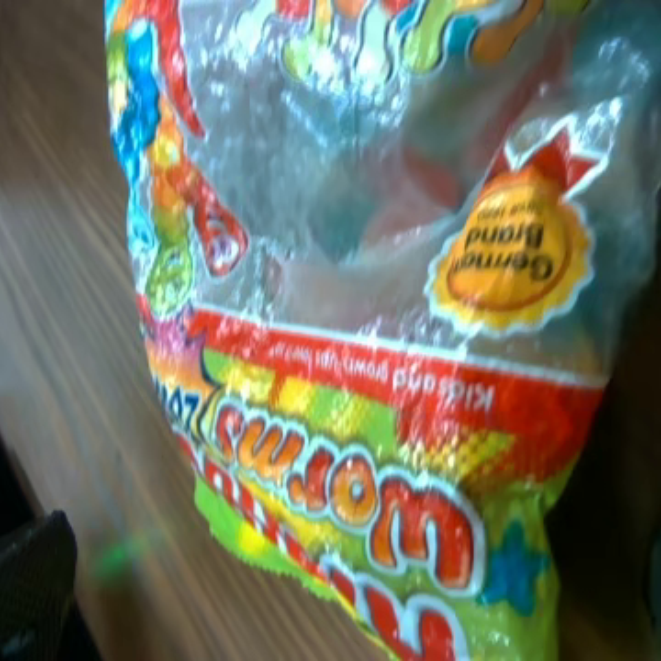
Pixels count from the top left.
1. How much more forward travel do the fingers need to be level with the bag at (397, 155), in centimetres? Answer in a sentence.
To be level with the bag at (397, 155), the gripper must still advance 2.4cm.
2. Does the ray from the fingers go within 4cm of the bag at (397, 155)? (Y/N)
N
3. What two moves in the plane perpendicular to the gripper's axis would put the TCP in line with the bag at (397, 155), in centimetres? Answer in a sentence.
To center the bag at (397, 155) on the tool axis, the gripper moves 0.6cm right and 5.7cm up.
